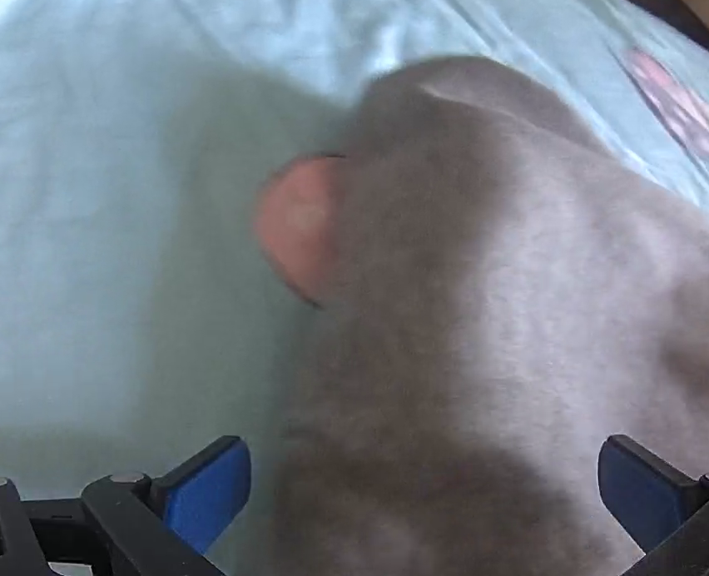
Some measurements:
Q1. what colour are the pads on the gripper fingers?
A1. The pads are blue.

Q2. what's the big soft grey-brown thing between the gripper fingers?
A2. It looks like a piece of plain fabric, maybe a cloth or blanket.

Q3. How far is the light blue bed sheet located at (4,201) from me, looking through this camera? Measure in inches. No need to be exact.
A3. Approximately 7 inches.

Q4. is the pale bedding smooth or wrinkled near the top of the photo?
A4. It's wrinkled, with soft creases near the top.

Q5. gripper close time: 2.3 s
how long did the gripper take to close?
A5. 2.3 s

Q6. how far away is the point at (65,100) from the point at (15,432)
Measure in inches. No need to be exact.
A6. I get 5 inches.

